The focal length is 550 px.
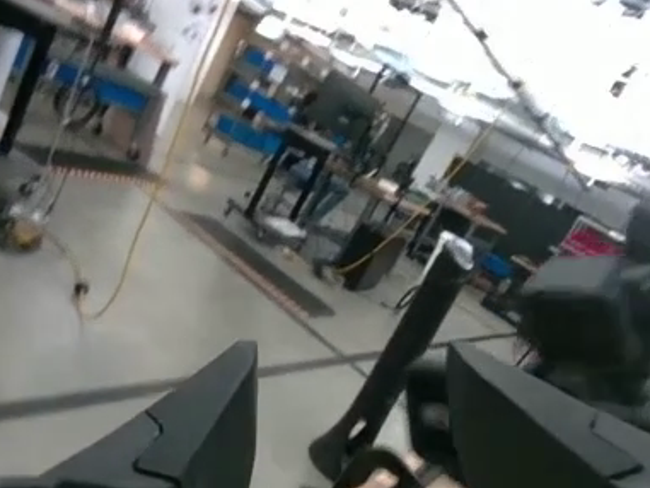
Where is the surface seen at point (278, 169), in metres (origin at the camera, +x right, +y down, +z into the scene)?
(-0.393, -0.619, 4.670)

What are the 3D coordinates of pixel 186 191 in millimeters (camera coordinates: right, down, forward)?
(-1174, -437, 4660)

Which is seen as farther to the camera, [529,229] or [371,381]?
[529,229]

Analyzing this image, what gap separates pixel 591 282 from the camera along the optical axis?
10.13 inches

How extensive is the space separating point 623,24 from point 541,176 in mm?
1596

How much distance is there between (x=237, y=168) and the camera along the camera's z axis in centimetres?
543.6

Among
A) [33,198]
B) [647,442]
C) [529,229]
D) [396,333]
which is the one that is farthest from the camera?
[529,229]

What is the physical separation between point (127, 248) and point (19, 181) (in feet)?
2.241

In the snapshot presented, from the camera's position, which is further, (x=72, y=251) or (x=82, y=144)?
(x=82, y=144)

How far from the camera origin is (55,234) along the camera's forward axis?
2.750 metres

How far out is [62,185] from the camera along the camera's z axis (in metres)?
3.395

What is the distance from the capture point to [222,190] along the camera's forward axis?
5.221 meters

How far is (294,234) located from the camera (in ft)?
14.787

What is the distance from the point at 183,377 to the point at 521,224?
4149mm

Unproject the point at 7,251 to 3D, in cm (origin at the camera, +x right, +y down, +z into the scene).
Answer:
(-140.8, 3.4, 238.4)

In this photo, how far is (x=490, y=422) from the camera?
3.37 inches

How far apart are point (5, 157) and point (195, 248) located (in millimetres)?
1195

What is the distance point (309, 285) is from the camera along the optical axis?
401.4 centimetres

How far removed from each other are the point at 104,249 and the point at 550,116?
13.341 ft

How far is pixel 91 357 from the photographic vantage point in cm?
199.4

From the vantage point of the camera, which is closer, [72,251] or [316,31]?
[72,251]

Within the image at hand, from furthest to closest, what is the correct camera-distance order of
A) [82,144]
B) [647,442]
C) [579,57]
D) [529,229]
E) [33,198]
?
[529,229], [579,57], [82,144], [33,198], [647,442]

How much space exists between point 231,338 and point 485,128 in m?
3.564
